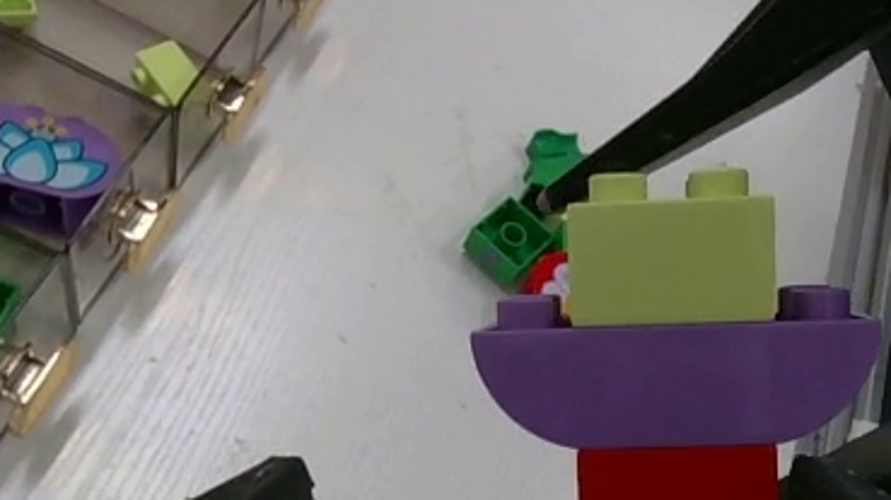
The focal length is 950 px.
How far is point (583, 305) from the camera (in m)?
0.148
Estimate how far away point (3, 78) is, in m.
0.407
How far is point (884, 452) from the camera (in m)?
0.173
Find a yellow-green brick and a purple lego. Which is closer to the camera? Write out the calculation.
Yellow-green brick: pixel (650, 262), depth: about 14.6 cm
Purple lego: pixel (37, 167), depth: about 38.3 cm
Compare the depths: 14.6 < 38.3
Answer: yellow-green brick
